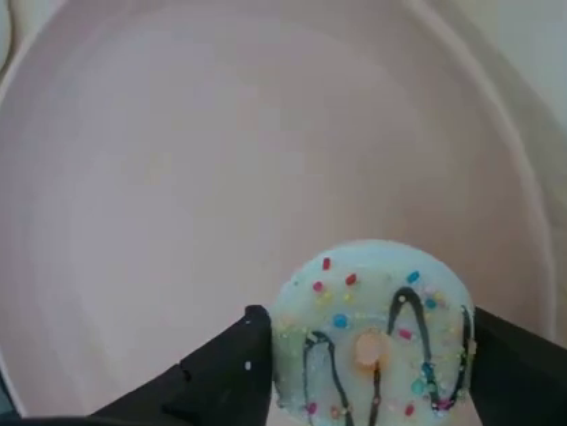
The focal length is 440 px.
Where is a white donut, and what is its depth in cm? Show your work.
Location: (297, 368)
Endpoints: (273, 353), (475, 340)
Size in pixels = √((475 - 273)² + (353 - 340)²) = 202 px
Real size ≈ 4.4 cm
Distance = focal length · real size / size in pixels = 440 · 4.4 / 202 = 9.6 cm
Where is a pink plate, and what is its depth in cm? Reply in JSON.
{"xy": [229, 162], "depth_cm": 13.2}
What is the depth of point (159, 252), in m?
0.145
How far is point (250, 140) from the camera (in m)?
0.127
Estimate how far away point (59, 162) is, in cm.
14.5
